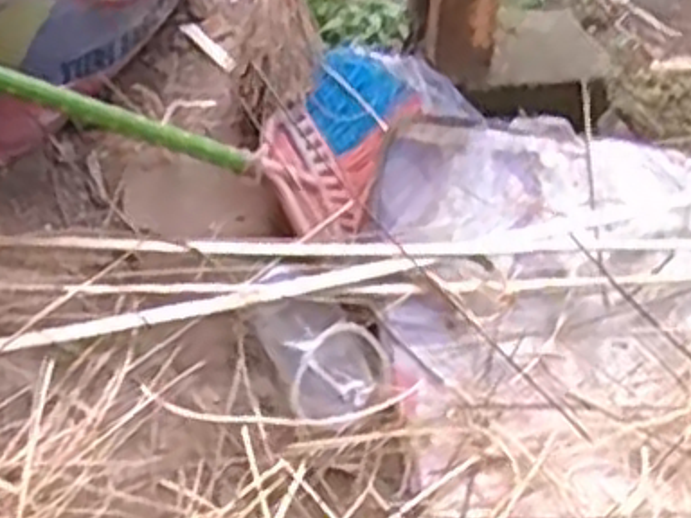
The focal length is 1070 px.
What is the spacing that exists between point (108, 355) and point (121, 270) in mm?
82

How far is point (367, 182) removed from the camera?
100.5cm

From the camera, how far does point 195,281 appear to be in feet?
3.02

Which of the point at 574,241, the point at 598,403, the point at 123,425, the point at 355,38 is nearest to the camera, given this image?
the point at 123,425

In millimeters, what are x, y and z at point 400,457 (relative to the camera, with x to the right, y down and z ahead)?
(43, 156, 842)

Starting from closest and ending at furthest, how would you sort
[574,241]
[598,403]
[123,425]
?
[123,425] → [598,403] → [574,241]

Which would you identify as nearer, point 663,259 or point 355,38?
point 663,259

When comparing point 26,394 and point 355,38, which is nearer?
point 26,394

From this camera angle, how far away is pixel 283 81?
1002 millimetres

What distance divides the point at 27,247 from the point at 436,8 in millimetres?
473

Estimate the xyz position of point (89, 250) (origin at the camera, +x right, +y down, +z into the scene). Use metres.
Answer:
(-0.227, -0.007, 0.946)

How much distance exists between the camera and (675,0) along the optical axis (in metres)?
1.44

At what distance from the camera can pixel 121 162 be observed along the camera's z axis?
1064 mm

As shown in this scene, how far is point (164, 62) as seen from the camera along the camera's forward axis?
1164mm

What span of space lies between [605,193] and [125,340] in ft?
1.59

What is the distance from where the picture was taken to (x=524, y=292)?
3.117 feet

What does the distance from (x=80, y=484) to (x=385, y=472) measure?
0.759 feet

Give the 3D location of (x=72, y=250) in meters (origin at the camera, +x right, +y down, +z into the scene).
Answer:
(-0.241, -0.007, 0.944)

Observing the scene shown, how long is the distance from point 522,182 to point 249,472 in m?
0.41

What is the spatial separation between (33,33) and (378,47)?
36.1 cm

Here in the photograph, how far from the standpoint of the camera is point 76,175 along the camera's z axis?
3.355 ft

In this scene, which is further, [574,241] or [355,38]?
[355,38]

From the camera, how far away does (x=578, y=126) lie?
1.11 m
